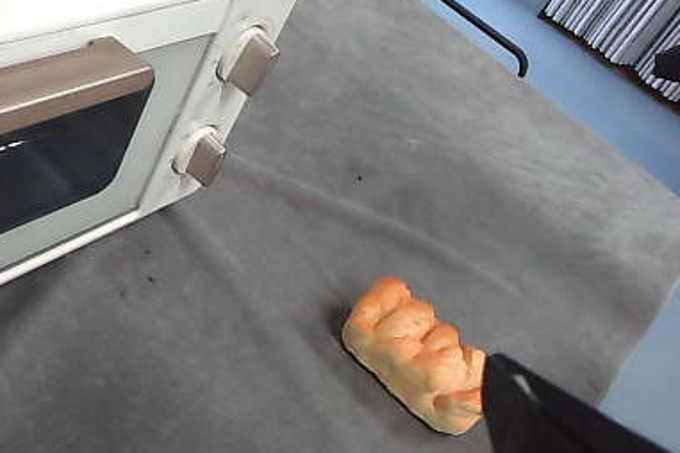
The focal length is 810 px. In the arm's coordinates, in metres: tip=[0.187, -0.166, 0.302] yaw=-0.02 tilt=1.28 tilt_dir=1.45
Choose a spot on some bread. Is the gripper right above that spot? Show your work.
Bread: pixel (418, 354)
Where the gripper would land: below the image
Offset right in the image ≈ 0.208 m
Offset up in the image ≈ 0.258 m
Image right, in the arm's axes = (cos(yaw), sin(yaw)) = (cos(-0.02), sin(-0.02)) = (1.000, -0.020)
Image up, in the arm's axes = (-sin(yaw), cos(yaw)) = (0.020, 1.000)
Move = offset right * image right + offset up * image up = 0.208 * (1.000, -0.020) + 0.258 * (0.020, 1.000) = (0.213, 0.254) m
Goal = tip + move = (0.187, -0.166) + (0.213, 0.254) = (0.400, 0.088) m
Distance to move = sqrt(0.213^2 + 0.254^2) = 0.331 m
Lined up (within 0.02 m)? 0.331 >= 0.02, so no
